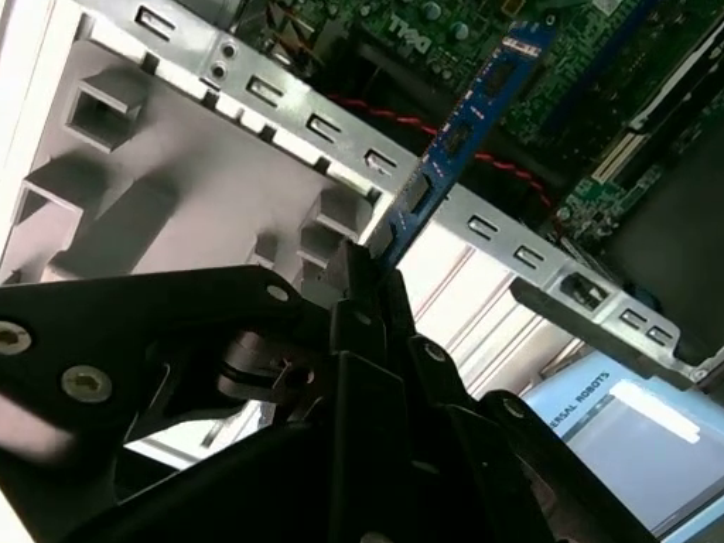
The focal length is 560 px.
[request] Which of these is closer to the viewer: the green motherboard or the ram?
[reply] I'd say the ram.
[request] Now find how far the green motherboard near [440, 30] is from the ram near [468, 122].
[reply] Looks like 19.6 cm.
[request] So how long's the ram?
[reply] I'd put the ram at 6.9 cm.
